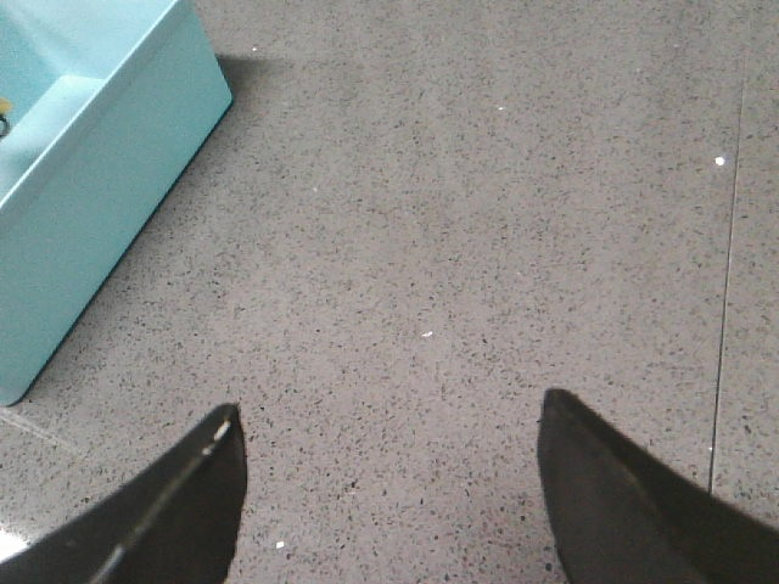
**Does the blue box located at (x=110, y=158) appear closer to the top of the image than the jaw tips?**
Yes.

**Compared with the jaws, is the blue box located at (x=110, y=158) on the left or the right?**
Left.

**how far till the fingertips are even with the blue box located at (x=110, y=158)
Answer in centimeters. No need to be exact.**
~32 cm.

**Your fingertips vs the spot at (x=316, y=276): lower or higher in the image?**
Lower.

